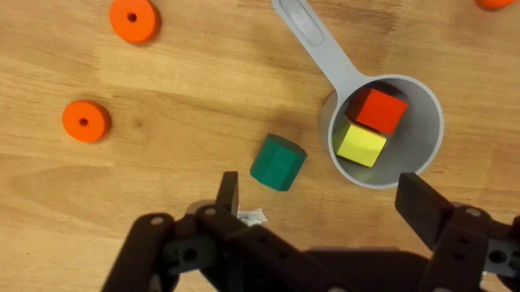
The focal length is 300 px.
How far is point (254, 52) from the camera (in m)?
0.25
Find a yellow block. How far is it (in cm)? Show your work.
Location: (362, 144)
Edges: (348, 159), (364, 127)
Apparent size = √((364 - 348)² + (159 - 127)²) = 36 px
Real size ≈ 2.9 cm
Distance = focal length · real size / apparent size = 300 · 2.9 / 36 = 24.2 cm
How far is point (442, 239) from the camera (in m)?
0.09
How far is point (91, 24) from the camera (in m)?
0.24
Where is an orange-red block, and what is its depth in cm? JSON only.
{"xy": [382, 112], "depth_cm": 23.5}
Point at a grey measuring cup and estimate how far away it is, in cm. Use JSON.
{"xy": [418, 134], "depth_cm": 24.1}
